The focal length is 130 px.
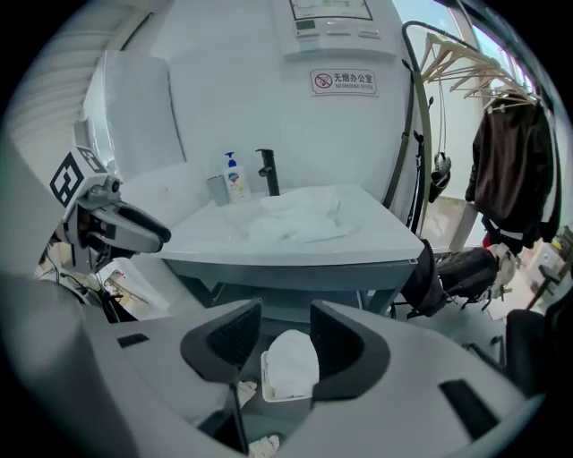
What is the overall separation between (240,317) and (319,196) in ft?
1.43

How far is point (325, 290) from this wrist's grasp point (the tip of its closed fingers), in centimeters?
19.8

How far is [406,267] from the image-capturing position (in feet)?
0.68

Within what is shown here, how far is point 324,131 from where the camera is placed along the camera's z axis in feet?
1.45

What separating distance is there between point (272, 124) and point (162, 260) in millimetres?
633

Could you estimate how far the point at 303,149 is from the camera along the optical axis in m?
0.49

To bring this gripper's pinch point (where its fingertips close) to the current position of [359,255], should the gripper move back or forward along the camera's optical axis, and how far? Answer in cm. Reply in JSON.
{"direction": "forward", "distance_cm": 10.6}

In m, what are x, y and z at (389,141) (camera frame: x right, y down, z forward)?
(0.405, -0.359, 0.395)

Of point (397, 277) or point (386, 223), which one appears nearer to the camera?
point (397, 277)

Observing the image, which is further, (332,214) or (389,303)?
(332,214)

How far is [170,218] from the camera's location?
45.7cm

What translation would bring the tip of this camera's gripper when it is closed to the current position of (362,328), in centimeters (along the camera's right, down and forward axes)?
(4.7, -0.2, -5.0)

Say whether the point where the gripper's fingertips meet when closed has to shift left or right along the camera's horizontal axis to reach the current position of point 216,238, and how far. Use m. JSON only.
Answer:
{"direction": "left", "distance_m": 0.176}

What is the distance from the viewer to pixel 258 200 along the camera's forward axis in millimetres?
528

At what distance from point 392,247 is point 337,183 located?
16.10 inches

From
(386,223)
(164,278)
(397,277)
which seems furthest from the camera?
(164,278)

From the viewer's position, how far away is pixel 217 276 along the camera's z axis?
0.994 ft

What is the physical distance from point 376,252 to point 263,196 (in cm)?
47.2

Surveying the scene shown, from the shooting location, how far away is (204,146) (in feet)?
1.76

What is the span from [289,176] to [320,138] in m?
0.20

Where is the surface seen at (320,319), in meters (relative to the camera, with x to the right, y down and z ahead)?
(0.025, 0.065, 0.088)

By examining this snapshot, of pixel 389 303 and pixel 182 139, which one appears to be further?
pixel 182 139

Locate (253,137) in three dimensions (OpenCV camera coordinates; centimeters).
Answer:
(-14.1, -40.5, 49.5)

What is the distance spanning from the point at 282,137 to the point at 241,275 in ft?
1.73

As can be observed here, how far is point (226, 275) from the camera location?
0.949 feet

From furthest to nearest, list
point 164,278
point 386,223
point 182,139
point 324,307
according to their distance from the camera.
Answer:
point 182,139, point 164,278, point 386,223, point 324,307

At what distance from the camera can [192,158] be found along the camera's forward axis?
0.58m
